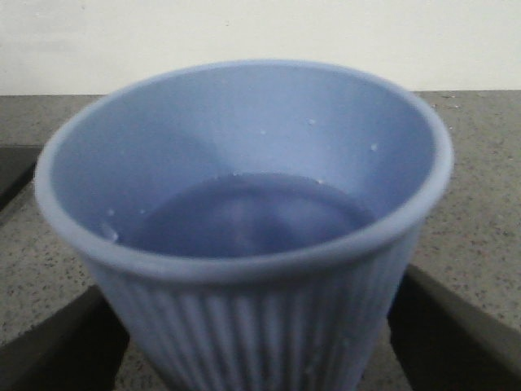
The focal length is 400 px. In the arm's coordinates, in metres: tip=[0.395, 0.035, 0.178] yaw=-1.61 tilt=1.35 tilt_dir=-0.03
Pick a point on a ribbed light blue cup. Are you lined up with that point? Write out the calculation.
Ribbed light blue cup: at (288, 321)
Where the gripper would land if it went straight down: (265, 295)
Gap right in the image ~ 0.006 m
Gap up in the image ~ -0.040 m
Image right, in the arm's axes = (cos(yaw), sin(yaw)) = (cos(-1.61), sin(-1.61)) = (-0.039, -0.999)
Image up, in the arm's axes = (-sin(yaw), cos(yaw)) = (0.999, -0.039)
Move = gap right * image right + gap up * image up = 0.006 * (-0.039, -0.999) + (-0.040) * (0.999, -0.039) = (-0.040, -0.004) m
Target = tip + move = (0.395, 0.035) + (-0.040, -0.004) = (0.355, 0.031) m
Length of the move = sqrt((-0.040)**2 + (-0.004)**2) = 0.040 m
Lined up (within 0.02 m)? 0.040 >= 0.02, so no
